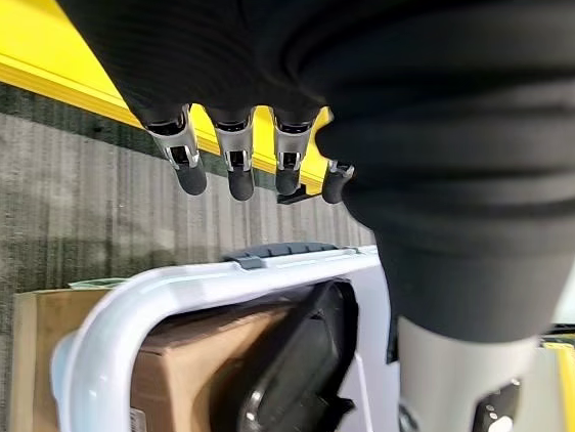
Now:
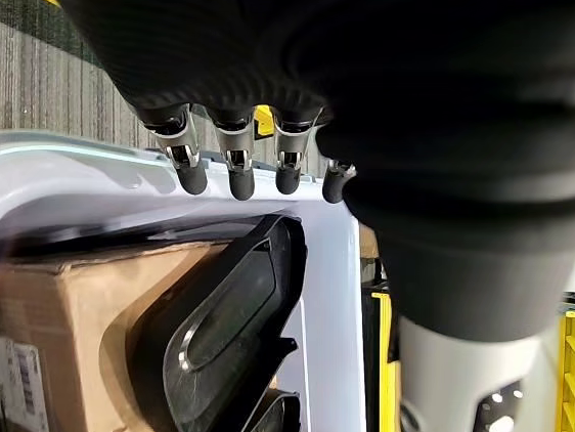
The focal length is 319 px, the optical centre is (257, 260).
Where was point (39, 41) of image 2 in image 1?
[130, 151]
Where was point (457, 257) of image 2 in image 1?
on the gripper
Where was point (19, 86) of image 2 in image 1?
[118, 188]
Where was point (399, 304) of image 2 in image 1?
on the gripper
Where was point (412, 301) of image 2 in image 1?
on the gripper
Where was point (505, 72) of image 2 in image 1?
on the gripper
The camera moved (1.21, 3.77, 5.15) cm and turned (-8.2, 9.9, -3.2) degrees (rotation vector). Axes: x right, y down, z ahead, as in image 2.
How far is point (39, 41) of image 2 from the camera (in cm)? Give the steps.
Same point in image 1: (130, 151)
Lens distortion: small
With the camera's turn undone = (130, 151) rotated by (8.2, -9.9, 3.2) degrees = (58, 74)
Shift in y = 74 - 41 = 33 px
Pixels from centre = 74 - 260 = -186 px
Depth = (focal length * move down - pixels from centre * move ahead) / shift = (319 * 3.77 - (-186) * 5.15) / 33 = (1202.63 - (-957.9)) / 33 = 2160.53 / 33 = 65.5 cm
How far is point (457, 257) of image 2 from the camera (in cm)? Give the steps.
Same point in image 1: it moves with the camera, so can't triangulate
Depth: about 5.5 cm
